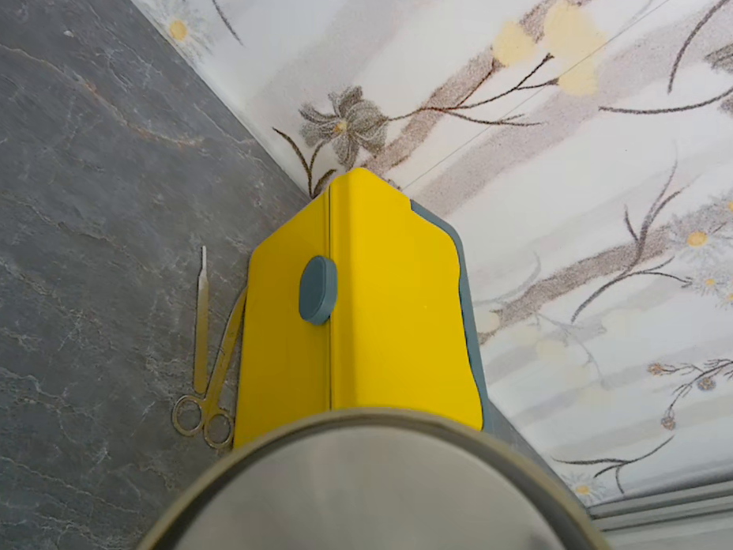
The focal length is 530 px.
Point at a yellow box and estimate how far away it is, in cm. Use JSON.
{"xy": [392, 352], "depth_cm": 35.8}
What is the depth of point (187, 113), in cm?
50.0
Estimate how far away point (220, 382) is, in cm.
41.5
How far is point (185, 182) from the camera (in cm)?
46.5
